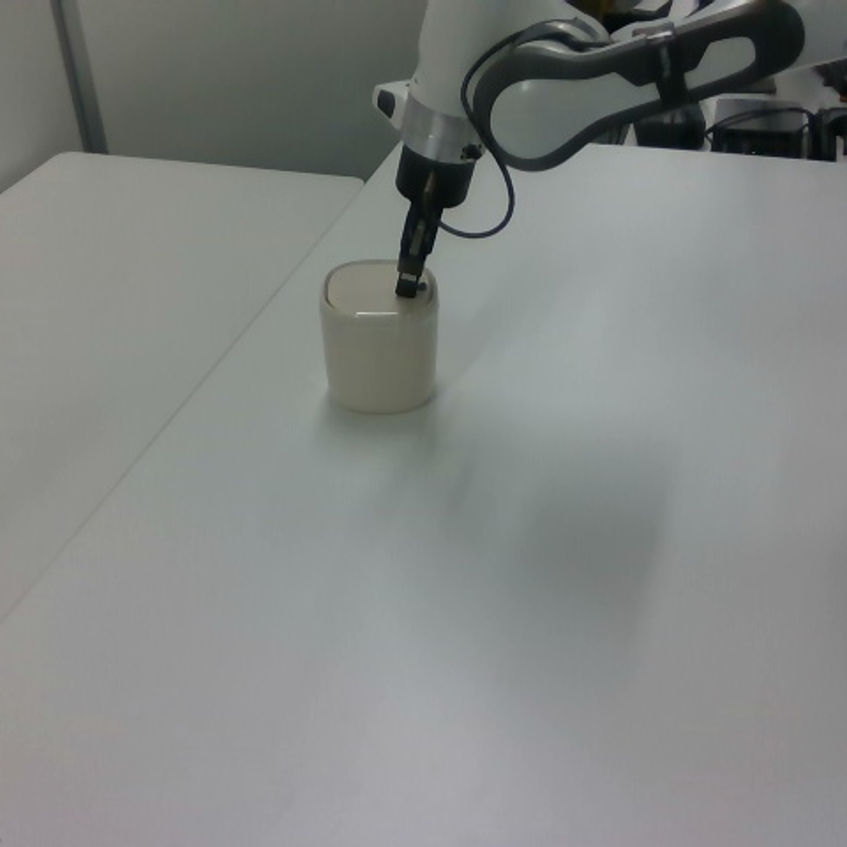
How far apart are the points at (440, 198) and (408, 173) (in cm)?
4.0
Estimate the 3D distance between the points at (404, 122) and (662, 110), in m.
0.264
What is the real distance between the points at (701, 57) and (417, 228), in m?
0.334
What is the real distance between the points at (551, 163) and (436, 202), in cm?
17.2
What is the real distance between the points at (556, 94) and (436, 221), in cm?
25.1
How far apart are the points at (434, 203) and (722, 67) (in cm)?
31.4
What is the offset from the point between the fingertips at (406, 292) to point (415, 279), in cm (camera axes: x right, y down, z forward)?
0.8, -1.1, -2.1
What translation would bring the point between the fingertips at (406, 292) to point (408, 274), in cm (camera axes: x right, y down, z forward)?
0.0, -1.5, -2.9
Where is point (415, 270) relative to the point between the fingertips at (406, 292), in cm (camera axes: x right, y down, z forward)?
0.6, -1.5, -5.7
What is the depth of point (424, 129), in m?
1.014
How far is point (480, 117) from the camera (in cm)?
91.2
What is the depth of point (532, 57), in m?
0.873
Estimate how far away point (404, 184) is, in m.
1.069
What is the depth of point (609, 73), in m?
0.854
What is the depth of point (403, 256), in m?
1.087
